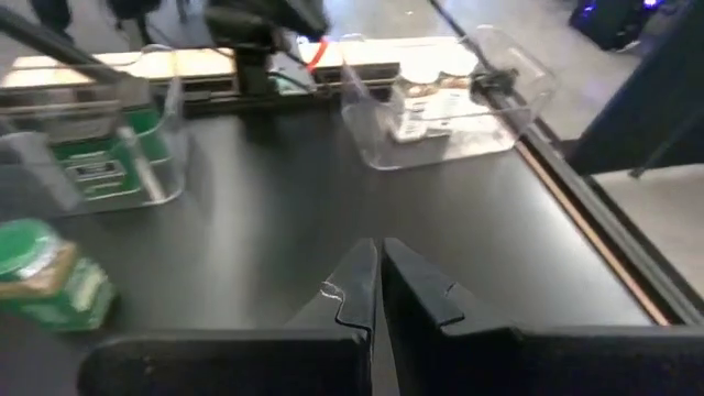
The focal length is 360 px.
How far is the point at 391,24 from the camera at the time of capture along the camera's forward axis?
8.491ft

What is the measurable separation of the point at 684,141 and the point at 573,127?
1.558 feet

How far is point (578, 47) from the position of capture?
2.613 metres

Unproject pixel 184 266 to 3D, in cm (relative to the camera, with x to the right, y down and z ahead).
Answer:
(-16.5, 7.1, 35.4)

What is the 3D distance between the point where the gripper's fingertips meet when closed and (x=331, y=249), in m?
0.277

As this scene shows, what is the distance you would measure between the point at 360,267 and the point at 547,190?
0.459m

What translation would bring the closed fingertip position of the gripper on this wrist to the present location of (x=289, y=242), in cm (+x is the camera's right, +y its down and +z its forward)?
(-7.5, 3.2, 27.3)

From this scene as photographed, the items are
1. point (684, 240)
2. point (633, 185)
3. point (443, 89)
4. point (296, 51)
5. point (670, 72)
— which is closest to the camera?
point (443, 89)

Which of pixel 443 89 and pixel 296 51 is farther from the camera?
pixel 296 51

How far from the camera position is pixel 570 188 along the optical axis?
1.477 ft

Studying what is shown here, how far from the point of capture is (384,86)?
56.8cm

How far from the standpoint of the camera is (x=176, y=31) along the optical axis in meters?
2.091

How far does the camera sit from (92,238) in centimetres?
36.6

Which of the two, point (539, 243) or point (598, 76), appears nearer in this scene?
point (539, 243)

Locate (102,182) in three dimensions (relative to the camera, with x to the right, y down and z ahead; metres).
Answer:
(-0.259, -0.013, 0.371)

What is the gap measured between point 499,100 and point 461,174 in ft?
0.580

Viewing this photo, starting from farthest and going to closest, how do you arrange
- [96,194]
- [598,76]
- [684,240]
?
[598,76] → [684,240] → [96,194]

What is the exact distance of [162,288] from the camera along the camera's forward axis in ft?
1.108

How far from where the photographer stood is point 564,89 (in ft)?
7.278

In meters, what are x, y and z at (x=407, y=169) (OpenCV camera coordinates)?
(0.074, -0.033, 0.468)

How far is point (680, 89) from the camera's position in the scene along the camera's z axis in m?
1.323

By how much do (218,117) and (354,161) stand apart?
0.208m

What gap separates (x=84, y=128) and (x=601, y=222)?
0.567 m

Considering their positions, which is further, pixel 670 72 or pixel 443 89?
pixel 670 72

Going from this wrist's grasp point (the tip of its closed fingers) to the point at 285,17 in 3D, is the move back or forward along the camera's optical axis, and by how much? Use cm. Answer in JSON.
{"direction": "forward", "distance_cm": 12.7}

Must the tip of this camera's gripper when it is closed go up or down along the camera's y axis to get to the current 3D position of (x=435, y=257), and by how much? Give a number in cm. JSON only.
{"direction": "down", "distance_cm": 4.9}

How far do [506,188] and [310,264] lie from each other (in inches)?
10.66
